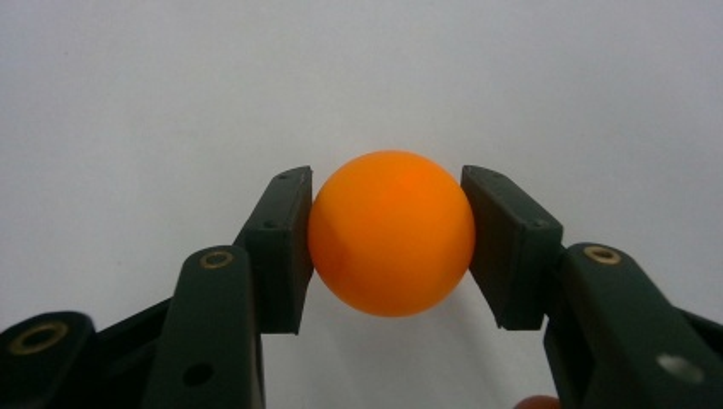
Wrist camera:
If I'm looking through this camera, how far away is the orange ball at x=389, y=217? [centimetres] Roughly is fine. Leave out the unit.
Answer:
9
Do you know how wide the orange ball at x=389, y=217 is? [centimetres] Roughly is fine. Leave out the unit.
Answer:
4
